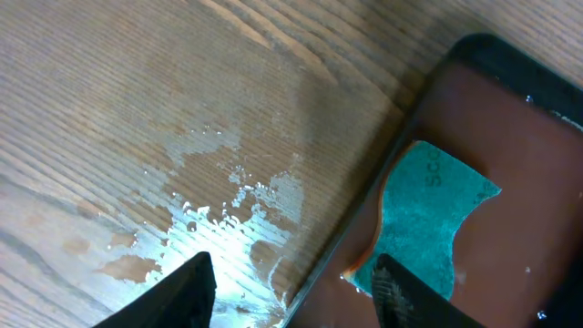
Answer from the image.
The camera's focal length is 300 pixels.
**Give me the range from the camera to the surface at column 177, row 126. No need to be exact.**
9 inches

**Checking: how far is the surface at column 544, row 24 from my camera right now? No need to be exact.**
9 inches

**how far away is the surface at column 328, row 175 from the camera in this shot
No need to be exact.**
9 inches

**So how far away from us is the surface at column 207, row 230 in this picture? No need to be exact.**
9 inches

